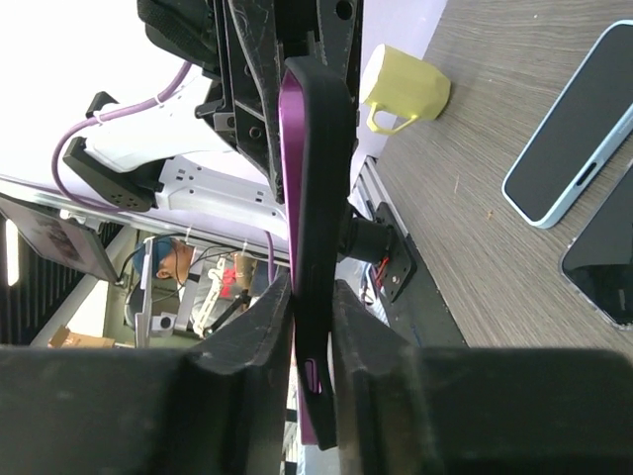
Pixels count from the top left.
what is distance of the pink-edged phone at (315, 148) to the camera
I need it in inches. No need to be exact. Digits only. 4
what is distance of point (574, 47) to the camera
I need it in inches. No need to be exact. Digits only. 13
what is distance of point (204, 146) to the camera
I need it in inches. No need to be exact. Digits only. 15
what is distance of point (427, 39) to the camera
I need it in inches. No need to be exact. Digits only. 27
